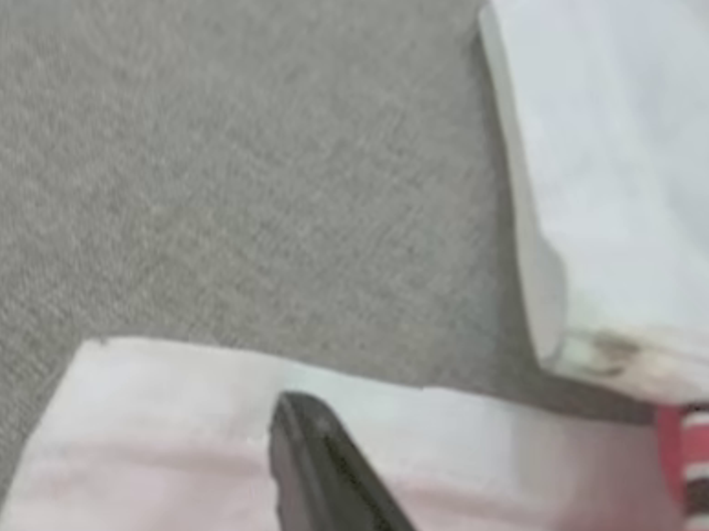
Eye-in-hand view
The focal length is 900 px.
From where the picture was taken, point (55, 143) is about 16.0 cm away.
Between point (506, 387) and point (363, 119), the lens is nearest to point (506, 387).
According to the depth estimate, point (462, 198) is 18.1 cm from the camera.
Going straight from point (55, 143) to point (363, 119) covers 6.0 cm.
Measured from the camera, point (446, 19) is 21.2 cm away.
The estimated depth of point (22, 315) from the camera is 13.9 cm.
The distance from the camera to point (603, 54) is 18.7 cm.
